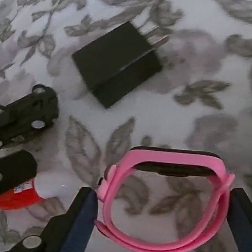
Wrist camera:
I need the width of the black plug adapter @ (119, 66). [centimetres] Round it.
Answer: 5 centimetres.
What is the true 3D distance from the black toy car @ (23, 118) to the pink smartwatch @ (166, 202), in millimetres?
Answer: 120 millimetres.
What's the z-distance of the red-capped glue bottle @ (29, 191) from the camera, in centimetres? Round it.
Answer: 15 centimetres.
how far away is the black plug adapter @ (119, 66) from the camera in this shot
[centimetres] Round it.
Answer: 16 centimetres.
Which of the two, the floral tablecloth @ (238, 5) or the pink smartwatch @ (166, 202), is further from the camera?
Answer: The floral tablecloth.
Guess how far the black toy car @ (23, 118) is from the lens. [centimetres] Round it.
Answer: 17 centimetres.
